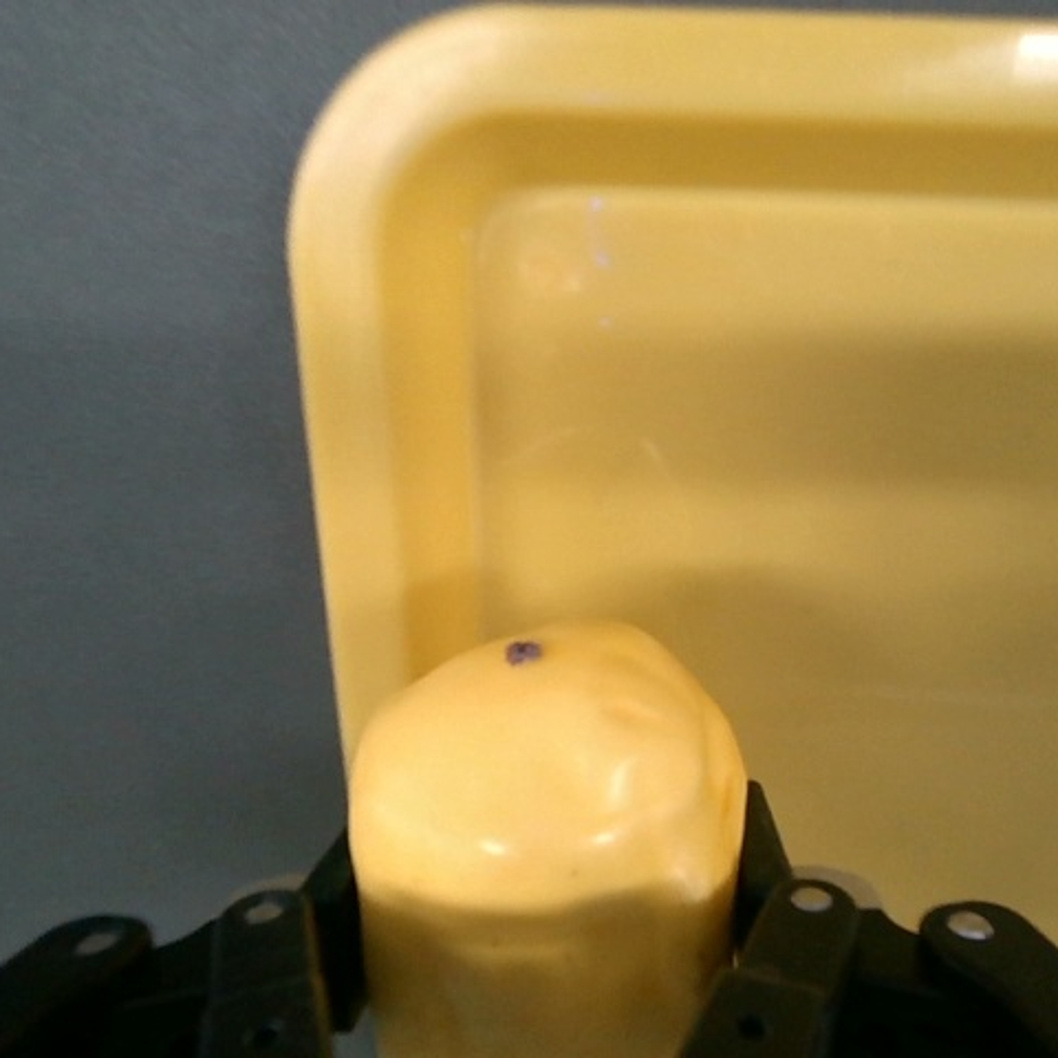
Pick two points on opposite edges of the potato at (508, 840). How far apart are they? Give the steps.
Physical span ≈ 5.6 cm
Edges: (351, 840), (741, 840)
Apparent span = 741 − 351 = 390 px
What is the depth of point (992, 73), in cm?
13.1
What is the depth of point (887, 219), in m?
0.162
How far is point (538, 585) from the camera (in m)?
0.187
